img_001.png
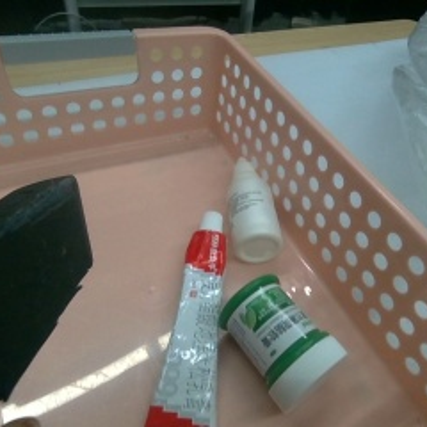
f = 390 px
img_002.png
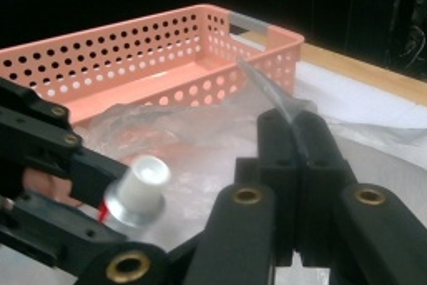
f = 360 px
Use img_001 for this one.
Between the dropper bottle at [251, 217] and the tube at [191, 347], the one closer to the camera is the tube.
